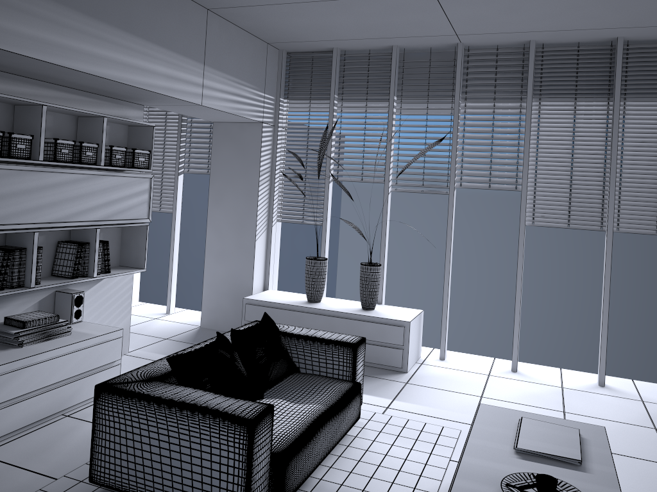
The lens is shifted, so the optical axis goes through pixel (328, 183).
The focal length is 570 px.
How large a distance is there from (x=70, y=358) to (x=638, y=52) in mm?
5309

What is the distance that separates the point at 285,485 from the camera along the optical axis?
2.65m

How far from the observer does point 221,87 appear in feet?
16.8

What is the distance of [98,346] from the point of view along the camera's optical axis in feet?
12.8

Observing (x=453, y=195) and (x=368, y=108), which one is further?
(x=368, y=108)

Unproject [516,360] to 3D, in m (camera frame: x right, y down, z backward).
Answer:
(1.72, 1.62, -5.17)

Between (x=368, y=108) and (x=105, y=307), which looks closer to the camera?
(x=105, y=307)

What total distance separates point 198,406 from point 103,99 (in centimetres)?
294

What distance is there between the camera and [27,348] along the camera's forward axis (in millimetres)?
3561

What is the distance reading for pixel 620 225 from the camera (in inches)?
197

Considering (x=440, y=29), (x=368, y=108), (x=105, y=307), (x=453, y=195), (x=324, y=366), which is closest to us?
(x=324, y=366)

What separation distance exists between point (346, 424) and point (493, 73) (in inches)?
140

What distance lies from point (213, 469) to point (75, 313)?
7.31 ft

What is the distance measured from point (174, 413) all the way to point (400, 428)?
177 cm

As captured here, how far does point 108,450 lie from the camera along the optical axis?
2.71 meters

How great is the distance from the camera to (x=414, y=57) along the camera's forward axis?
19.5 feet

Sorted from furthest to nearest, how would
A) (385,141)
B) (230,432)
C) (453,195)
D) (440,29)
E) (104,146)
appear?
(385,141) → (453,195) → (440,29) → (104,146) → (230,432)

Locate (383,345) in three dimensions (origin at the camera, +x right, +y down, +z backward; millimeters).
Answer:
(494, 1448, -5035)

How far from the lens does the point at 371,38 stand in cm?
550

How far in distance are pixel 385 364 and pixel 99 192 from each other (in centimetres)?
281

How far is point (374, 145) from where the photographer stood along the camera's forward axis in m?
5.87

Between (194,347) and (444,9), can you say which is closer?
(194,347)

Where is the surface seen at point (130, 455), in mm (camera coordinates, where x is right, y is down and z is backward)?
(-933, 1287, -2666)
